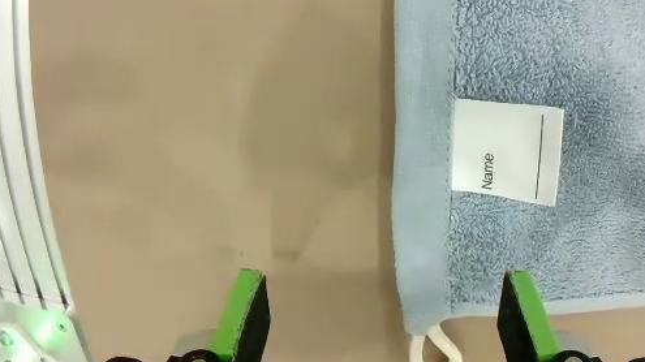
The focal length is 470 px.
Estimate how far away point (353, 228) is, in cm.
15.6
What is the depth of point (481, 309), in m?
0.166
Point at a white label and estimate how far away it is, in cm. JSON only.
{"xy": [507, 151], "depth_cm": 14.5}
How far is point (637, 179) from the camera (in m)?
0.151
